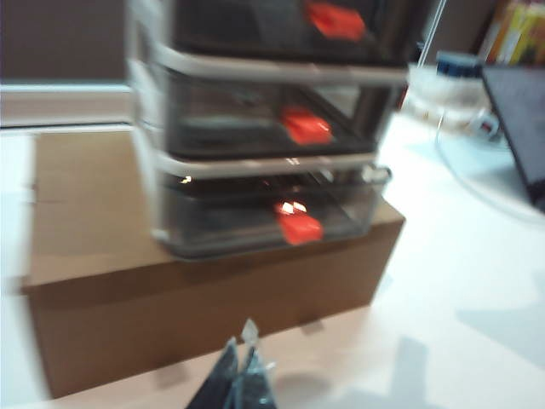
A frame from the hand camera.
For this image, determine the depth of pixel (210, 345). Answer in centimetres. 26.7 cm
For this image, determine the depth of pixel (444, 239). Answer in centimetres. 45.8 cm
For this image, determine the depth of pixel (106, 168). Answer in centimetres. 27.8 cm
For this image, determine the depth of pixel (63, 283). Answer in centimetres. 18.6 cm
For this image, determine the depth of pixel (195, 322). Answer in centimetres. 24.8 cm
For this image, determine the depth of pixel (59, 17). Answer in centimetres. 55.6 cm
